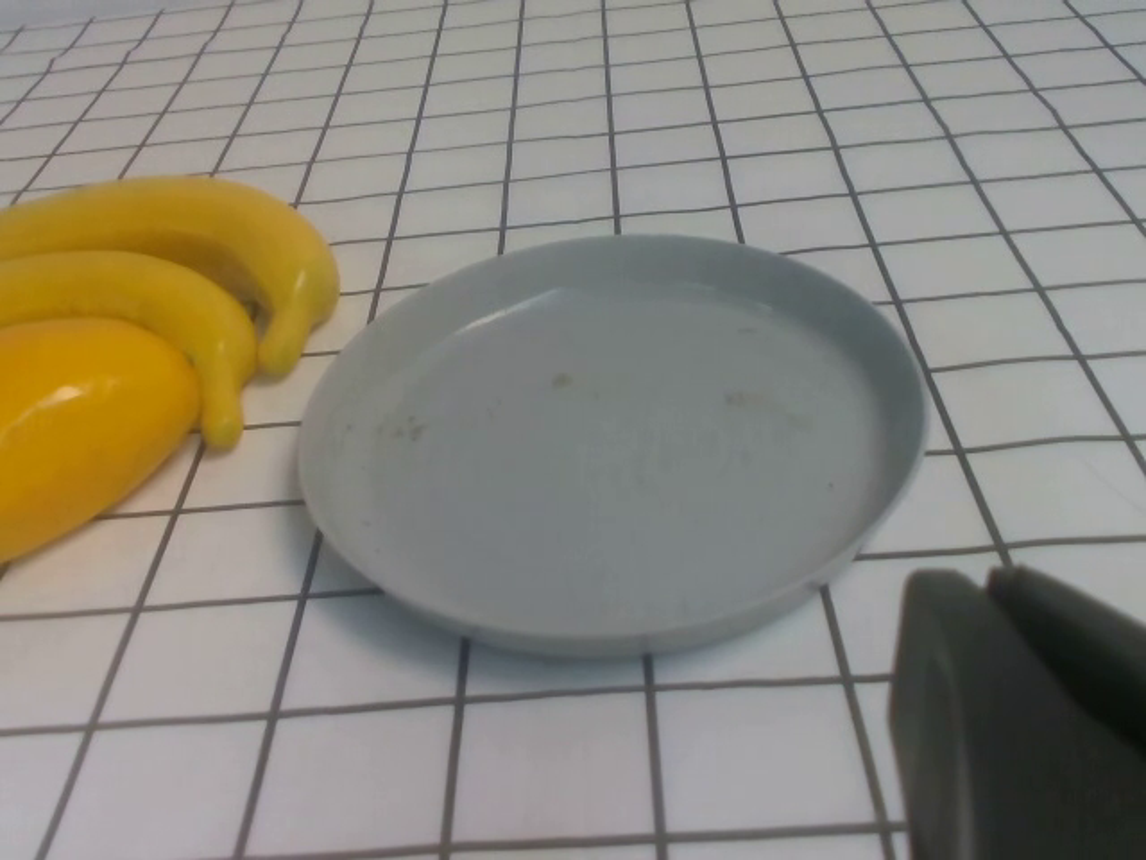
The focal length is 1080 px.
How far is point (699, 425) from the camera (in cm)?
35.1
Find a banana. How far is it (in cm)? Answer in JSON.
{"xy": [221, 228], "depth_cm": 42.9}
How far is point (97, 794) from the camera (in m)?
0.275
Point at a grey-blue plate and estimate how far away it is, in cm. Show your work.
Position in the image: (598, 447)
Edges: (301, 446), (923, 446)
Size in pixels = 923 - 301 = 622 px
Actual size ≈ 18.8 cm
Distance = focal length × actual size / size in pixels = 1080 × 18.8 / 622 = 32.6 cm
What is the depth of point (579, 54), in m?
0.596
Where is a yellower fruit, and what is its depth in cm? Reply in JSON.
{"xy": [97, 395], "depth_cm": 33.7}
